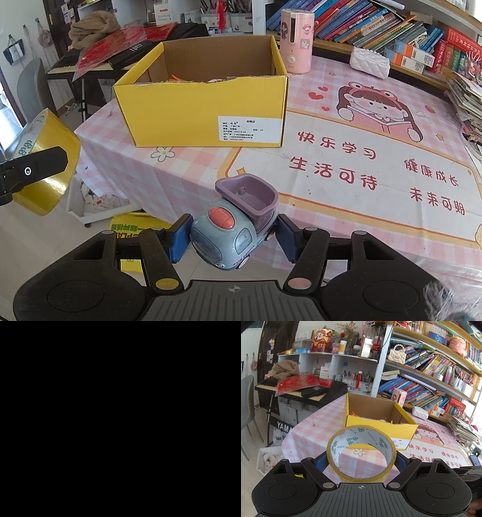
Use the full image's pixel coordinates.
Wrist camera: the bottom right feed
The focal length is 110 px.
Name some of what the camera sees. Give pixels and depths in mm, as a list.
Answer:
- white printed core (361, 455): 343 mm

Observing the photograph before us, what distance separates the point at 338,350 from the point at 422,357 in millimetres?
671

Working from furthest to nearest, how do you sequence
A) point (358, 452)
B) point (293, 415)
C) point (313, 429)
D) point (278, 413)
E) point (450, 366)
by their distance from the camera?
point (278, 413) > point (293, 415) > point (450, 366) > point (313, 429) > point (358, 452)

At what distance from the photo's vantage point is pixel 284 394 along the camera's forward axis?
2.073 ft

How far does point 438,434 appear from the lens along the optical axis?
1.996ft

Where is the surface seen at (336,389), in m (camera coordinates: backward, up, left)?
(-0.750, 0.251, 0.178)

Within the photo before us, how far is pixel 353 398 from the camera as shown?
48.6 centimetres

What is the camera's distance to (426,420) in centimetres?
74.8

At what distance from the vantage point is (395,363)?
2.234 feet

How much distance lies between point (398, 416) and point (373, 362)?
2.447ft

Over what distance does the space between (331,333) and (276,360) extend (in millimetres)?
1110

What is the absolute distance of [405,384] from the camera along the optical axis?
0.801 m

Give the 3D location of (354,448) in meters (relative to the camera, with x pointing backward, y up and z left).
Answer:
(-0.360, -0.076, 0.025)

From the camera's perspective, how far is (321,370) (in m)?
0.906

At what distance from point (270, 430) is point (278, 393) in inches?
32.20

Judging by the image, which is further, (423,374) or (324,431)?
(423,374)

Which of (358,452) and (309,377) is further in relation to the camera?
(309,377)

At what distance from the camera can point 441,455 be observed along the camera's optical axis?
0.415m
